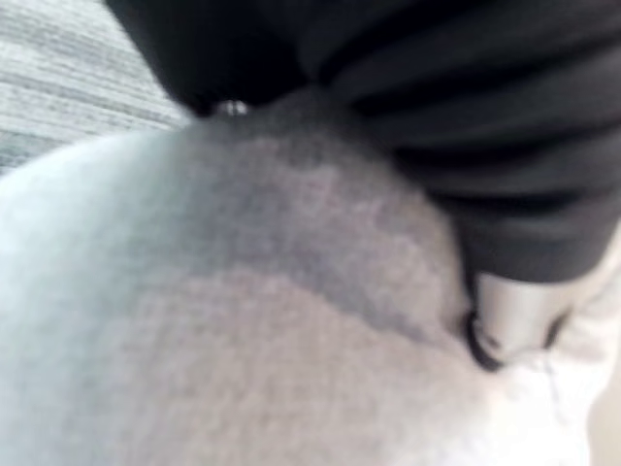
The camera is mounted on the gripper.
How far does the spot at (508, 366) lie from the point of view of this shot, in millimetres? 84 millimetres.
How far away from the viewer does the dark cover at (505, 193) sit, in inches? 2.4 inches.
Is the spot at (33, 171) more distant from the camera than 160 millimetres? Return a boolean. False
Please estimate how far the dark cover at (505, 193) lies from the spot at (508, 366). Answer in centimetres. 5.4 centimetres.
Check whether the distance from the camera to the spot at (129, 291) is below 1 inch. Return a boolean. False
